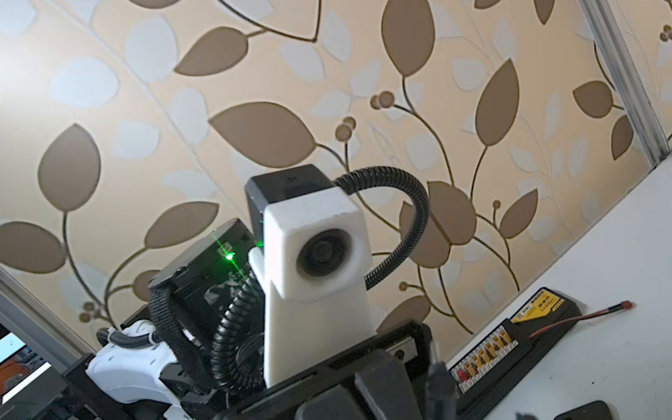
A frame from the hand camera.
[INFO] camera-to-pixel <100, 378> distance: 41.1 cm.
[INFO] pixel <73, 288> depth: 69.8 cm.
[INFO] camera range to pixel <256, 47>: 65.2 cm.
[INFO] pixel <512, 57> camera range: 66.9 cm.
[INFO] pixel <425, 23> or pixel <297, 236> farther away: Pixel <425, 23>.
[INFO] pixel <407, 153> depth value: 69.0 cm.
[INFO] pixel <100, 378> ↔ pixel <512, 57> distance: 70.8 cm.
